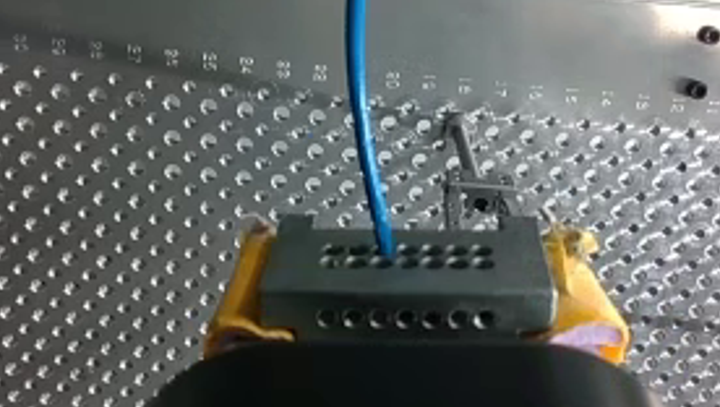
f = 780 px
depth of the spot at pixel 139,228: 18.7in
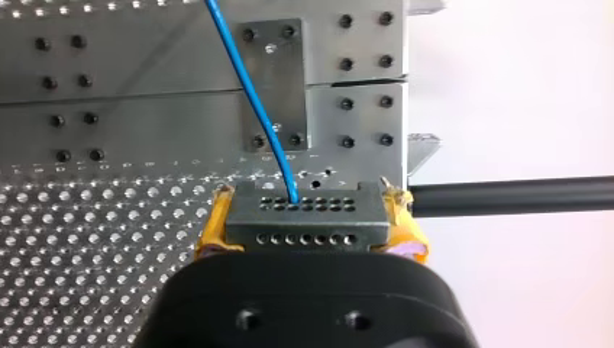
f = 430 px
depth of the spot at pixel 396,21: 13.4in
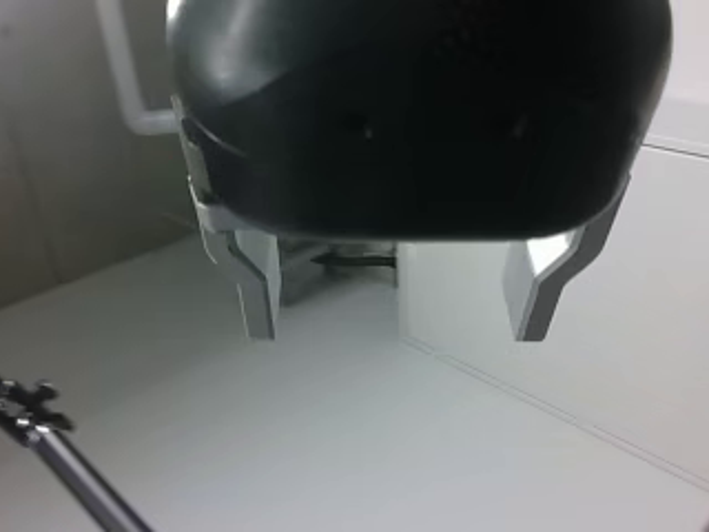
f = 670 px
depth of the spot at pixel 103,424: 65.3in
